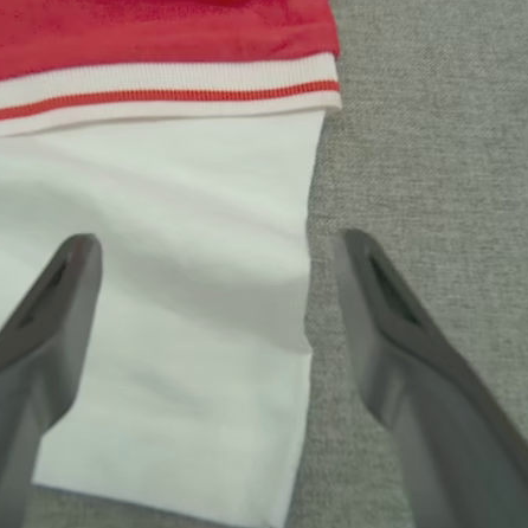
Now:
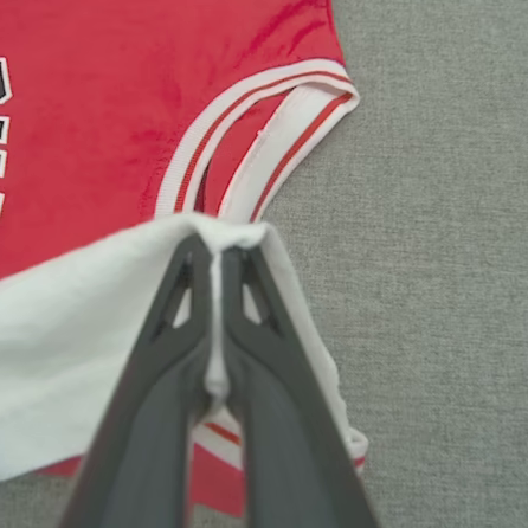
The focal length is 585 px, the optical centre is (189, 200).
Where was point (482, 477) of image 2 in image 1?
[482, 140]
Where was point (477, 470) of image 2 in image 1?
[475, 133]
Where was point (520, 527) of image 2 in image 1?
out of view
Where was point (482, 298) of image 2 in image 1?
out of view
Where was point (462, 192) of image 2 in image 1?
out of view
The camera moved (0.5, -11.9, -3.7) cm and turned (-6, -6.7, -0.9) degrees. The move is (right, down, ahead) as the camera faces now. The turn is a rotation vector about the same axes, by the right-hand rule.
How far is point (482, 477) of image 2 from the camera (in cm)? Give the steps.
In image 1: (482, 140)
Lens distortion: small
Corrected for the turn = (482, 140) rotated by (6, 6.7, 0.9) degrees = (581, 76)
Parallax in y = 76 - 477 = -401 px
Pixels from centre = 76 - 200 = -124 px
Depth = (focal length * move down - pixels from centre * move ahead) / parallax = (585 * (-11.9) - (-124) * (-3.7)) / (-401) = (-6961.5 - 458.8) / (-401) = -7420.3 / (-401) = 18.5 cm
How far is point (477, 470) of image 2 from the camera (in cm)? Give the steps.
In image 1: (475, 133)
Lens distortion: small
Corrected for the turn = (475, 133) rotated by (6, 6.7, 0.9) degrees = (573, 68)
Parallax in y = 68 - 470 = -402 px
Pixels from centre = 68 - 200 = -132 px
Depth = (focal length * move down - pixels from centre * move ahead) / parallax = (585 * (-11.9) - (-132) * (-3.7)) / (-402) = (-6961.5 - 488.4) / (-402) = -7449.9 / (-402) = 18.5 cm
